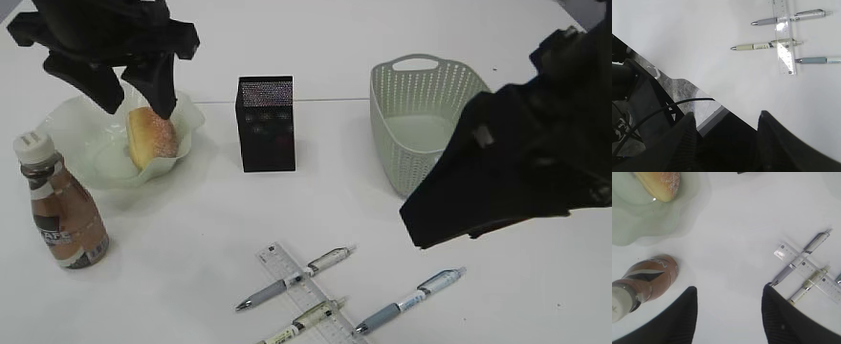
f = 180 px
Give the depth of the ruler at (783, 39) relative to the camera. Use mm. A rough figure will do. -> In camera coordinates, the ruler at (783, 39) has a depth of 344 mm.
how far away is the spot at (809, 100) from the camera in this shot
Use mm. A rough figure will do. -> From the lens, the spot at (809, 100) is about 326 mm away.
Report the depth value at the spot at (716, 49). Use mm. A rough figure will do. -> The camera is separated from the spot at (716, 49) by 422 mm.
In terms of depth, which comes first from the camera: the spot at (788, 140) or the spot at (720, 114)? -> Of the spot at (788, 140) and the spot at (720, 114), nearest the camera position is the spot at (788, 140).
